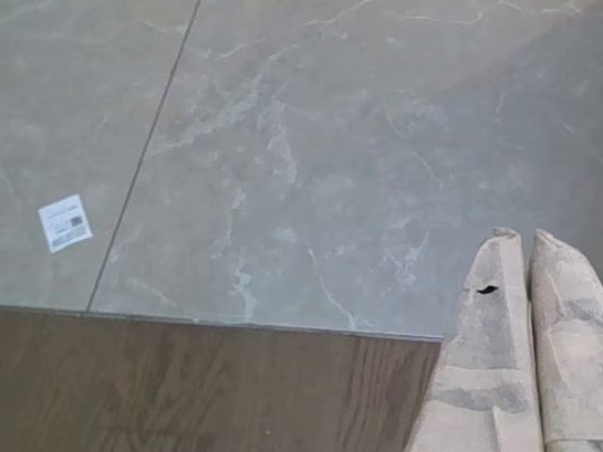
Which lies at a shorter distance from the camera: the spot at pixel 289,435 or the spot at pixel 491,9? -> The spot at pixel 289,435
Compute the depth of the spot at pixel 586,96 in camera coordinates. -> 93.3 centimeters
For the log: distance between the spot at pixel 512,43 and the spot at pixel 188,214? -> 50.3 centimeters
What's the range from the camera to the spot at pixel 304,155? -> 96.3 centimeters
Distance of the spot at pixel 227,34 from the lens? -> 111.2 centimeters
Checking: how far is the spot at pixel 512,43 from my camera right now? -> 100.8 centimeters
